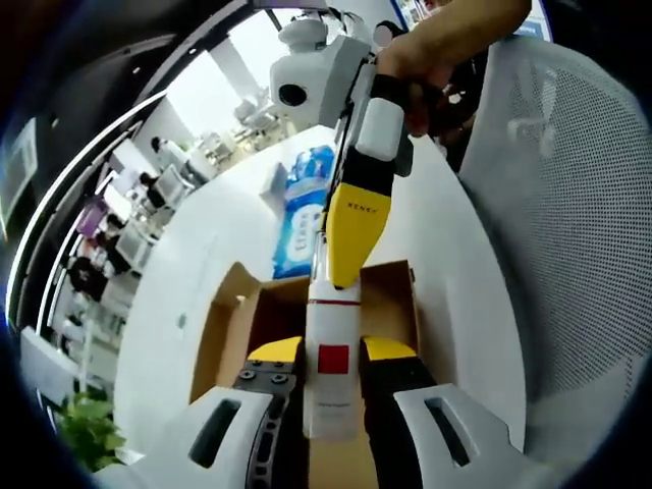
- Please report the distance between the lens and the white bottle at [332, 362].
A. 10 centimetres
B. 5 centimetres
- A
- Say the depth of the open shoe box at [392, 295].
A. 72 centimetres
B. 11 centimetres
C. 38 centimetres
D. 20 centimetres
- D
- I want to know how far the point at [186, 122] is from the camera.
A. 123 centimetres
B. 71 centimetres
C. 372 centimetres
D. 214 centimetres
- C
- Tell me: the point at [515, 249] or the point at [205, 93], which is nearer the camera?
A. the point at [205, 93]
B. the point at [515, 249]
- B
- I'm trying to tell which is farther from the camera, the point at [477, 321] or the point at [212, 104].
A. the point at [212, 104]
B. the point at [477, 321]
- A
